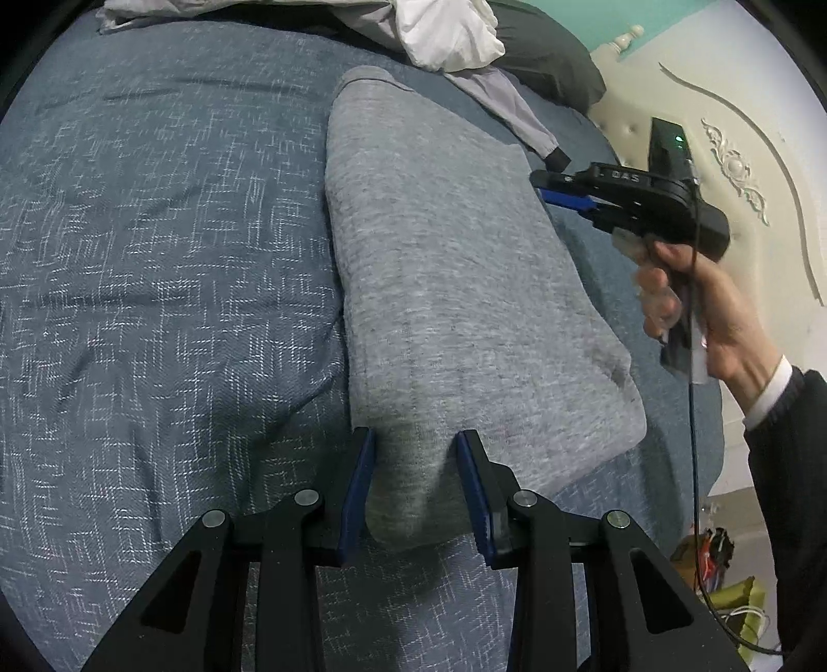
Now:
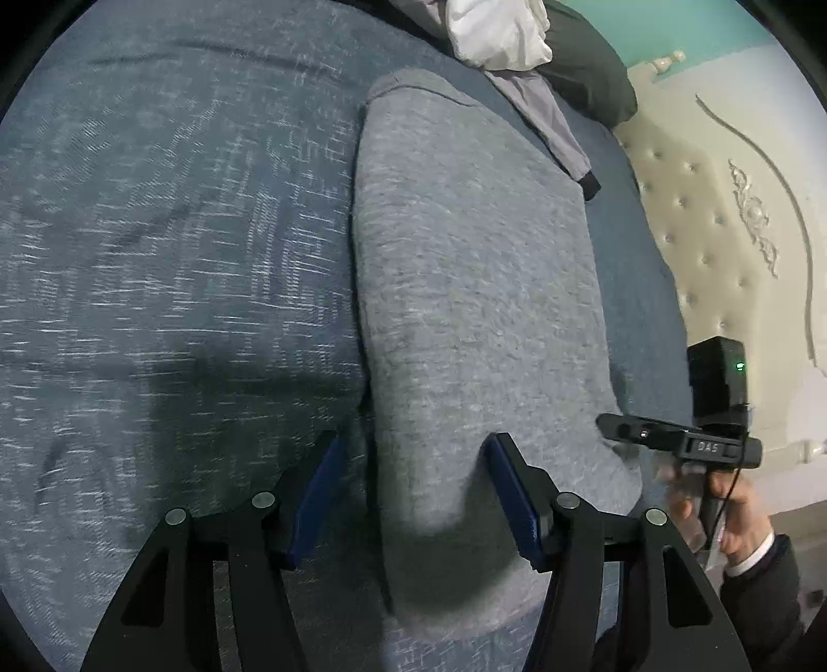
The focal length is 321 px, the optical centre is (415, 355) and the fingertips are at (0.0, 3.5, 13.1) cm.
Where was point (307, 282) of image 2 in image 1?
[289, 232]
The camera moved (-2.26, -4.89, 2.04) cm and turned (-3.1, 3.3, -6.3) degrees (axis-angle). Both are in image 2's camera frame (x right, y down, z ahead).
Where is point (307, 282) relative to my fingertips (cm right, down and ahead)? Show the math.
Match in image 1: (289, 232)
Lens distortion: too large to triangulate
Estimated depth ≈ 11.8 cm
Right of the camera ≈ -4.2 cm
Down from the camera ≈ -2.9 cm
Offset = (right, down, depth) − fingertips = (-4.2, -2.9, 11.8) − (0.0, 3.5, 13.1) = (-4.2, -6.4, -1.3) cm
Between the fingers? no
